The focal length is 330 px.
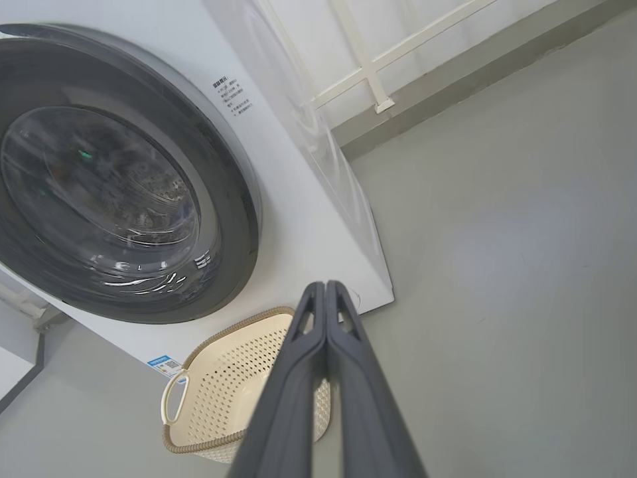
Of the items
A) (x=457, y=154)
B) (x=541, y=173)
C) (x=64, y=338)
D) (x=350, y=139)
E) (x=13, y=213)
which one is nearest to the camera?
(x=13, y=213)

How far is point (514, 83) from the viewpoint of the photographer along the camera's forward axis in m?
0.894

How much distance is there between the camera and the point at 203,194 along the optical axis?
1.354 feet

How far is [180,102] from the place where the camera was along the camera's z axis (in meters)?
0.338

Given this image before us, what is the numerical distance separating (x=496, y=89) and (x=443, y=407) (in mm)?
888

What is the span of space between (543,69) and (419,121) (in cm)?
34.6

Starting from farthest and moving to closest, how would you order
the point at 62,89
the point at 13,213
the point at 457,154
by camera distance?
the point at 457,154 → the point at 13,213 → the point at 62,89

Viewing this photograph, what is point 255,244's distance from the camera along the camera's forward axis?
0.441 metres

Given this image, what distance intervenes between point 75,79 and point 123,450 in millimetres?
782

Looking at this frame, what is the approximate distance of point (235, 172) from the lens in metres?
0.382

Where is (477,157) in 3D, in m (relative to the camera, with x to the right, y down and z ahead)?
(0.372, -0.190, 0.758)

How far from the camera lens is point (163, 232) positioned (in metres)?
0.495

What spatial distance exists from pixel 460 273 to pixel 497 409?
22.6cm

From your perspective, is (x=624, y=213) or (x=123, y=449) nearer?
(x=624, y=213)

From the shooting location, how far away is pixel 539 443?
1.142ft

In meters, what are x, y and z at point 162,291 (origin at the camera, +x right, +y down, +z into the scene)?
(-0.255, 0.087, 0.527)

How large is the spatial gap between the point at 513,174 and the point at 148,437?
3.174 ft

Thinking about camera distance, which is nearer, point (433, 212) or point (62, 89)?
point (62, 89)

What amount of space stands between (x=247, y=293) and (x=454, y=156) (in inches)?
23.62

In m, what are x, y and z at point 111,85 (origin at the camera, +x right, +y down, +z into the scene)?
(-0.217, -0.161, 0.331)

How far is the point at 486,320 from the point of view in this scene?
18.90 inches

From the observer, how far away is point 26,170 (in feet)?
1.429

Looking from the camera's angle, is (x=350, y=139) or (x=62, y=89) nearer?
(x=62, y=89)
